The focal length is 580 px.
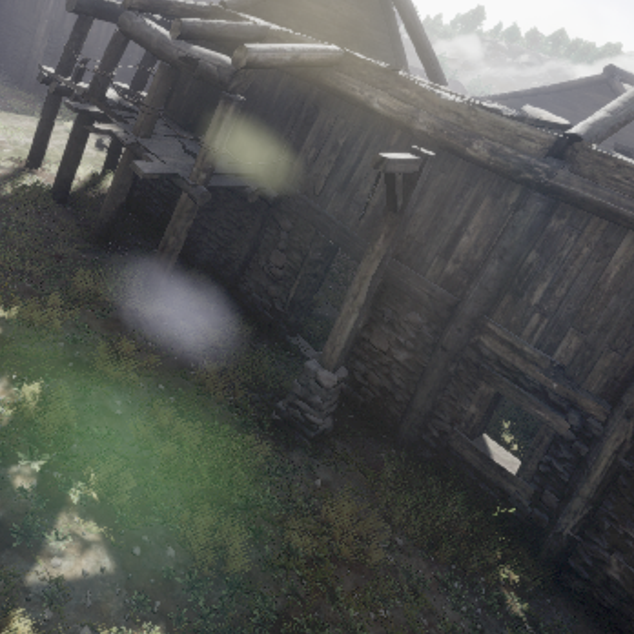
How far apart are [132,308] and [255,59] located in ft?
16.9

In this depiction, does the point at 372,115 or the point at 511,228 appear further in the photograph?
the point at 372,115

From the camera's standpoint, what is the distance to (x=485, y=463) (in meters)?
9.95

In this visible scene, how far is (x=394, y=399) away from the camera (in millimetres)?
10906

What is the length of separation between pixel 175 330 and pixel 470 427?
528cm

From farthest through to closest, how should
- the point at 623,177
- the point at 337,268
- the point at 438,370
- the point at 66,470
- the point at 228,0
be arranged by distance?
the point at 337,268, the point at 228,0, the point at 438,370, the point at 623,177, the point at 66,470

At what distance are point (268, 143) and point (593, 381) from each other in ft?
24.1

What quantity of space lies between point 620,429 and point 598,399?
43 cm

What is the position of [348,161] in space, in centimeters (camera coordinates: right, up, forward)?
(58, 304, 1117)

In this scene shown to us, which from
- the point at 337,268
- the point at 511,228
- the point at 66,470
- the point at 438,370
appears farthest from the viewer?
the point at 337,268

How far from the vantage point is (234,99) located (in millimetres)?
9917

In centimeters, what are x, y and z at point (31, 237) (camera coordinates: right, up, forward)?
(-621, 170, 1179)

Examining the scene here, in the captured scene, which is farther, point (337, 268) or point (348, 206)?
point (337, 268)

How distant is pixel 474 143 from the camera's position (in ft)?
31.6

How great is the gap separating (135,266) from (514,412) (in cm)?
852

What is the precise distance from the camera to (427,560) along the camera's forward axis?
870 cm

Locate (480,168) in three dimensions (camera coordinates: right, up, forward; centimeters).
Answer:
(258, 247, 974)

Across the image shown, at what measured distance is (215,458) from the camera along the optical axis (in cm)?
803

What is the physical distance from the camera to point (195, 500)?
7.59 m

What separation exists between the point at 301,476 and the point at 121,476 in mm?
2740

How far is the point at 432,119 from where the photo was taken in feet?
33.0

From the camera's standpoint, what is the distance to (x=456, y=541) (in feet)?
29.5

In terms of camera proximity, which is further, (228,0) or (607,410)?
(228,0)
